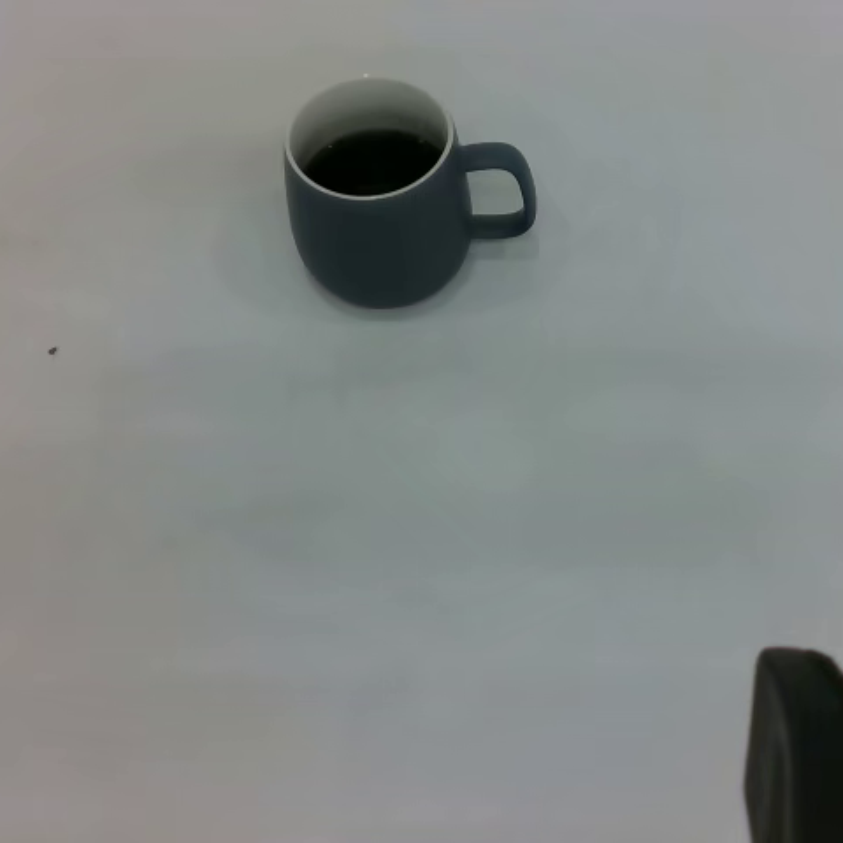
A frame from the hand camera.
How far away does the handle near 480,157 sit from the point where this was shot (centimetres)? Approximately 54.8 centimetres.
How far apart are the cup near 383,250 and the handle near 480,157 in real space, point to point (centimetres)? Approximately 7.3 centimetres.
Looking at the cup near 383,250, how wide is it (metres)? Approximately 0.101 metres.
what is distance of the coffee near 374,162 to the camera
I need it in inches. Approximately 22.0 inches.
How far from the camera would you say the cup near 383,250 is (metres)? Approximately 0.526 metres.
